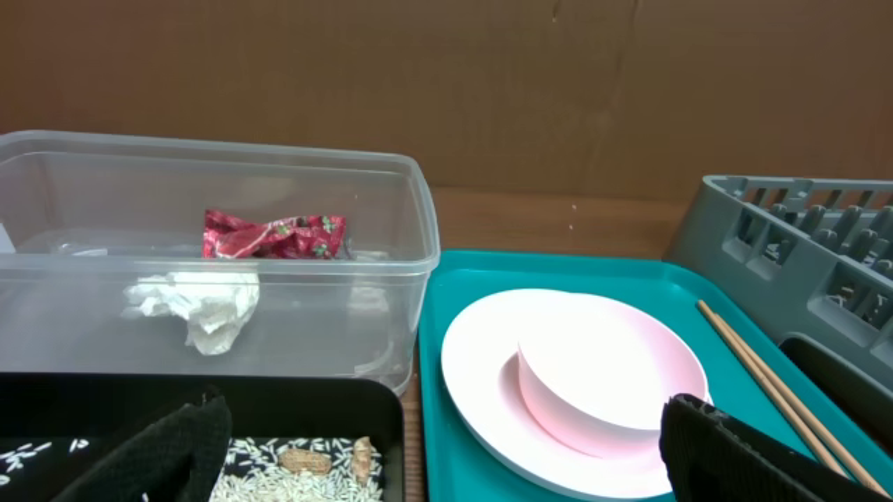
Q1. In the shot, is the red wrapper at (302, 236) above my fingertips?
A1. yes

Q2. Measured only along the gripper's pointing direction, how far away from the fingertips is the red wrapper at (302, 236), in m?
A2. ~0.268 m

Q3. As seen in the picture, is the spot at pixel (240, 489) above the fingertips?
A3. no

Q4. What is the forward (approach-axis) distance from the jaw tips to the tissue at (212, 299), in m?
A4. ~0.137 m

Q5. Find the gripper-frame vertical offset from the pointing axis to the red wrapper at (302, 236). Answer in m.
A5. 0.080 m down

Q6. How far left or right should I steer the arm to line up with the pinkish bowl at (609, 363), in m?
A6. 0.122 m right

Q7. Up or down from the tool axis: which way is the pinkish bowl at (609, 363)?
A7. down

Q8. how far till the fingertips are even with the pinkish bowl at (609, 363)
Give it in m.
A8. ~0.199 m

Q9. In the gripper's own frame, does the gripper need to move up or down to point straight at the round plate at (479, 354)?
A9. down

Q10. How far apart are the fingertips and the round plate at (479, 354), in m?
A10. ~0.236 m

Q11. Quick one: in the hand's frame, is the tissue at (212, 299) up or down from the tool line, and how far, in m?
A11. 0.058 m down

